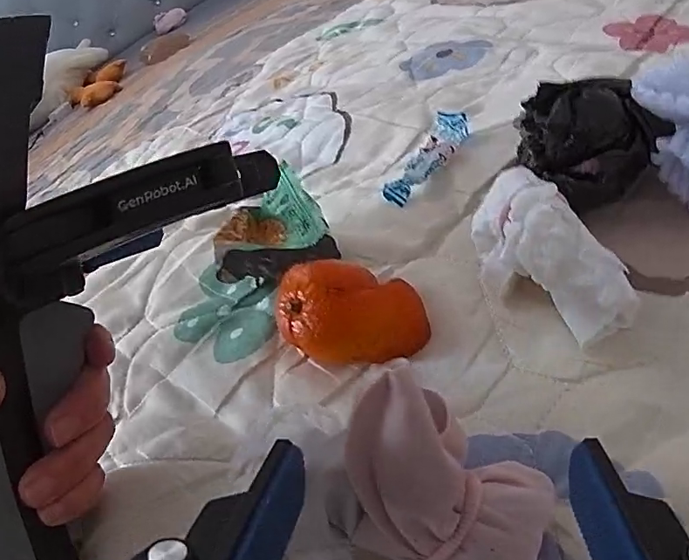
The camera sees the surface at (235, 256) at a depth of 25.5 cm.
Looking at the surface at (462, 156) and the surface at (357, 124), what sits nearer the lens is the surface at (462, 156).
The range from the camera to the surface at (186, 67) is 99.3 cm.
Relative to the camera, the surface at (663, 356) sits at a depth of 16.1 cm.
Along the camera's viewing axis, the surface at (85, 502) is 17.7 cm out.
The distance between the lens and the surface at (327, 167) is 36.2 cm.
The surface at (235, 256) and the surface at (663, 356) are 19.1 cm apart.
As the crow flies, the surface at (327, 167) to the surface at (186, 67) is 78.9 cm.
